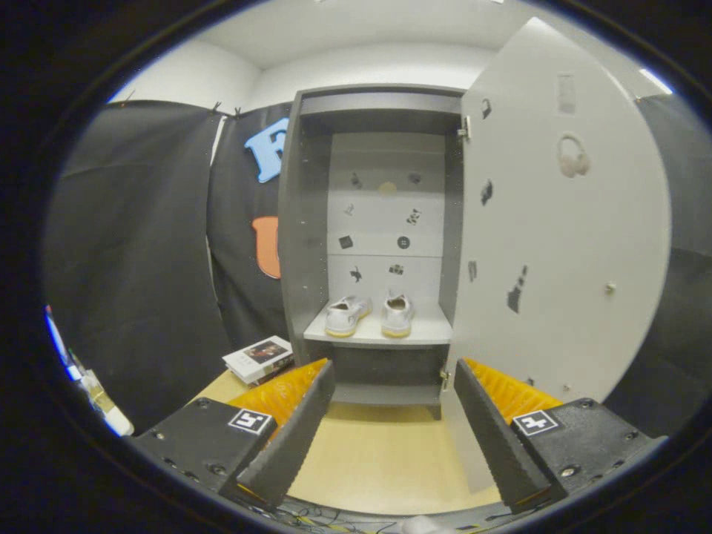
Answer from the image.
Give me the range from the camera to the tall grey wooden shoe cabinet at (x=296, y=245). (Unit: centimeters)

51.5

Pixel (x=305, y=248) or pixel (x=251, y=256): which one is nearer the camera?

pixel (x=305, y=248)

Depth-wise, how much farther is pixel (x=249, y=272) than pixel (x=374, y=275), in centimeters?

31.1

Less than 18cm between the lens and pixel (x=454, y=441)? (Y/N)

N

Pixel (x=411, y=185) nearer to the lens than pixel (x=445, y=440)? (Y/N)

N

